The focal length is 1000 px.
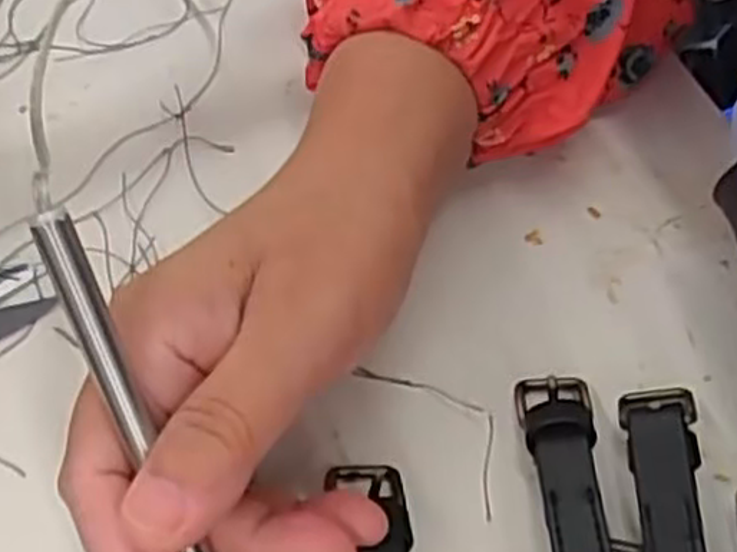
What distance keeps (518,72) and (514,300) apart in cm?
7.3

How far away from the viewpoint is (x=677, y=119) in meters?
0.358

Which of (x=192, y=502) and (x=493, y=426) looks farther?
(x=493, y=426)

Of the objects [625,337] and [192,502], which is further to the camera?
[625,337]

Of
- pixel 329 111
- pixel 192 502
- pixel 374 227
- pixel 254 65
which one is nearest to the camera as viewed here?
pixel 192 502

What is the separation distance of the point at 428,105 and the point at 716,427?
0.132 metres

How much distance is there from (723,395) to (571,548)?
0.077 m

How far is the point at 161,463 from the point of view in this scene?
221 mm

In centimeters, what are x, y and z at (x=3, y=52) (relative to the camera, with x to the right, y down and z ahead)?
(-13.2, -8.1, 35.7)

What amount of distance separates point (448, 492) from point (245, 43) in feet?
0.559

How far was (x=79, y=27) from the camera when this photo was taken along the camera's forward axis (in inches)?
14.38

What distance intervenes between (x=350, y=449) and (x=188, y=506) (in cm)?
9.0

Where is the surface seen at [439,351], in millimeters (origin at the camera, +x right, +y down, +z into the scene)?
(22, 24, 314)

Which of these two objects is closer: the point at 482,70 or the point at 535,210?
the point at 482,70

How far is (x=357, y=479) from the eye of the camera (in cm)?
29.4

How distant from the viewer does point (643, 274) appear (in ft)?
1.088

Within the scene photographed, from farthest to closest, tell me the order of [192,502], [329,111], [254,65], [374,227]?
1. [254,65]
2. [329,111]
3. [374,227]
4. [192,502]

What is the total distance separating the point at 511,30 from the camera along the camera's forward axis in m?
0.299

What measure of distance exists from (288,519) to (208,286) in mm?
61

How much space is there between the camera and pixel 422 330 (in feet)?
1.043

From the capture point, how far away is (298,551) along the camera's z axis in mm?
241

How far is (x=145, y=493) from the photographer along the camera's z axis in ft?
0.715

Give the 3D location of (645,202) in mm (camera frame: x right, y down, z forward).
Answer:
(95, -25, 345)
